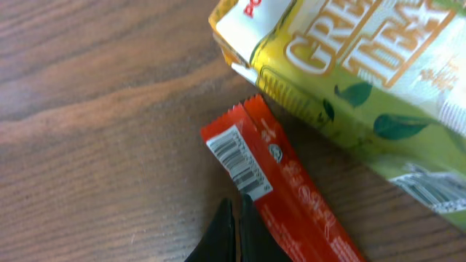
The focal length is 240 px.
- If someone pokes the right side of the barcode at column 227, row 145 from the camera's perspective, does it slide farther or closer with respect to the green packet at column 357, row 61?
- farther
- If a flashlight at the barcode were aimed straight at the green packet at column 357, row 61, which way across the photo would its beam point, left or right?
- right
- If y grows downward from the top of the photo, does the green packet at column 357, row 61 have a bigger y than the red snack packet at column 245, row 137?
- no
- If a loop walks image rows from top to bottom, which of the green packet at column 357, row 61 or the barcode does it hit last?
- the barcode
